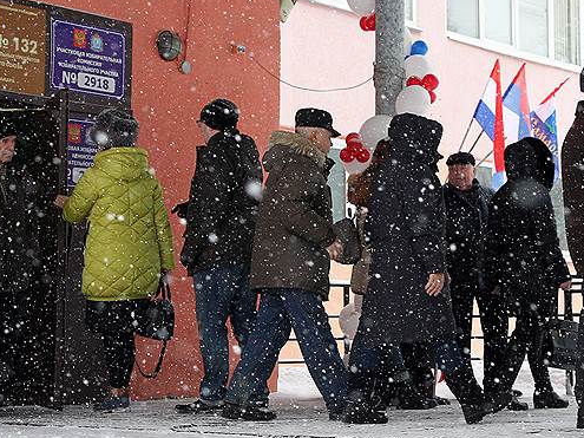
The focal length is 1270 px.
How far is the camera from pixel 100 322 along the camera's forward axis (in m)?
7.14

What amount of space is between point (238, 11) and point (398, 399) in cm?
339

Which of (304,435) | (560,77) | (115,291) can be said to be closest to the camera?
(304,435)

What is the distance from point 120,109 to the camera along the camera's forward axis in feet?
28.5

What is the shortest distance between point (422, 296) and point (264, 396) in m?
1.13

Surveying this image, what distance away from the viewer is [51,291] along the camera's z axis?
8.05 m

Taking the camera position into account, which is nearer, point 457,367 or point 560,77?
point 457,367

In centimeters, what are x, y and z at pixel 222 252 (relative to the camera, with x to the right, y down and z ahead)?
(-38, 18, 707)

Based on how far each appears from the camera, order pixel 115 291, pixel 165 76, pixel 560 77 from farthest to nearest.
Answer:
pixel 560 77 → pixel 165 76 → pixel 115 291

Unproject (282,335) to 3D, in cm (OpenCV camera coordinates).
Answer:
(-5, 61, 665)

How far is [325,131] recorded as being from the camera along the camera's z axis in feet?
22.2

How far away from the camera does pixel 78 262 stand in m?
8.04

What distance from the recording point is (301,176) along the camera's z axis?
6594 mm

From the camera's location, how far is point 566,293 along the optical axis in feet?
33.1

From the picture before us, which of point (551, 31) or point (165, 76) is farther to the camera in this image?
point (551, 31)

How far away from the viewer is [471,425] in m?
6.34

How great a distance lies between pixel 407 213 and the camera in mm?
6379

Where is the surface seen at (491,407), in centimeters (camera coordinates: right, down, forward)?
(102, 97, 650)

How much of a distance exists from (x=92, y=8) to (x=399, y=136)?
9.92ft

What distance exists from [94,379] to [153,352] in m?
0.63

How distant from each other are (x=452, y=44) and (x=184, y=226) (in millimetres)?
6076

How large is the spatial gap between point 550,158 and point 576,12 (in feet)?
31.0

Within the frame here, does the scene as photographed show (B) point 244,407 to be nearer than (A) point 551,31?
Yes
